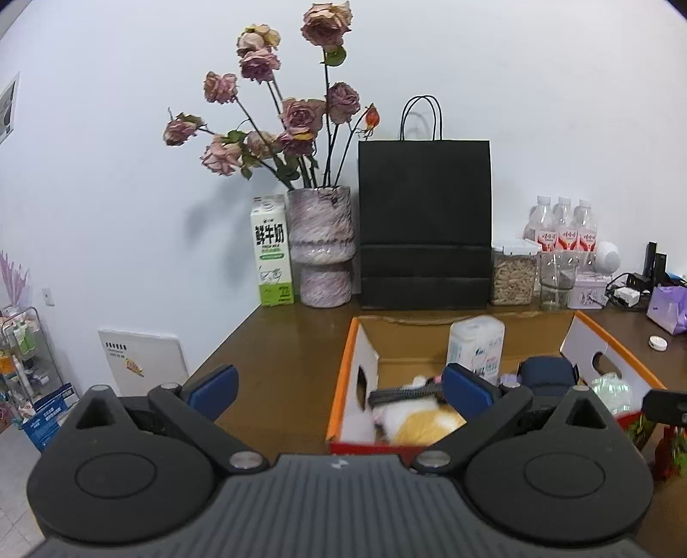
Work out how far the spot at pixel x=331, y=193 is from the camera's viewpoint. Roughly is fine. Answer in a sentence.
The depth of the spot at pixel x=331, y=193 is 59 cm.
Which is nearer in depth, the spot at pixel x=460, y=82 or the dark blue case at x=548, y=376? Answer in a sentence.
Of the spot at pixel x=460, y=82 and the dark blue case at x=548, y=376, the lower depth value goes to the dark blue case at x=548, y=376.
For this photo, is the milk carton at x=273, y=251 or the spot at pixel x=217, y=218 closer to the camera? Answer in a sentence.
Of the milk carton at x=273, y=251 and the spot at pixel x=217, y=218, the lower depth value goes to the milk carton at x=273, y=251.
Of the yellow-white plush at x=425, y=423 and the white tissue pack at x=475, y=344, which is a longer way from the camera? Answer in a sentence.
Seen from the camera, of the yellow-white plush at x=425, y=423 and the white tissue pack at x=475, y=344 the further one is the white tissue pack.
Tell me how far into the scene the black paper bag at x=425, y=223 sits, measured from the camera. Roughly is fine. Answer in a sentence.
From the viewpoint of this photo, the black paper bag at x=425, y=223 is 59 cm away.
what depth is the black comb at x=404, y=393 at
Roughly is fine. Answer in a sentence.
The depth of the black comb at x=404, y=393 is 28 cm.
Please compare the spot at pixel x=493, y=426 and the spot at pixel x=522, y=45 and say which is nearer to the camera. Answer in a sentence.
Of the spot at pixel x=493, y=426 and the spot at pixel x=522, y=45, the shallower in depth is the spot at pixel x=493, y=426.
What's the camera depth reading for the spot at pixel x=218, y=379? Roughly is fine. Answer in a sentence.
The distance from the camera to the spot at pixel x=218, y=379 is 12 cm.
